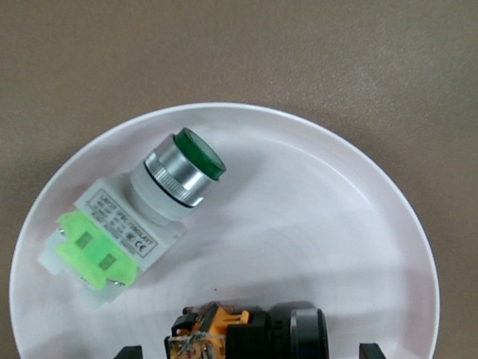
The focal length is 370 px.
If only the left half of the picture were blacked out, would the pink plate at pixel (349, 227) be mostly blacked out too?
no

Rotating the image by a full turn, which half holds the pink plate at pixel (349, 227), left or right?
right

